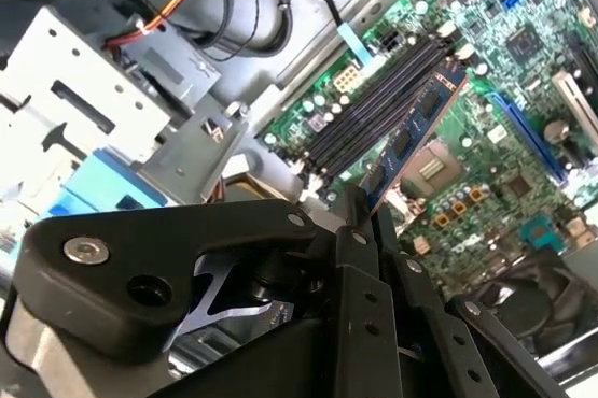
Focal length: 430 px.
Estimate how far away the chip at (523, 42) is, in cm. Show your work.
Real span ~ 2.3 cm
Endpoints: (515, 32), (533, 56)
Span in the image = sqrt((533 - 515)**2 + (56 - 32)**2) = 30 px
Depth = focal length * real span / span in the image = 430 * 2.3 / 30 = 33.0 cm
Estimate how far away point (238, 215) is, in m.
0.099
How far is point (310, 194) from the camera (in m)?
0.380
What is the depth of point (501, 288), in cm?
34.9
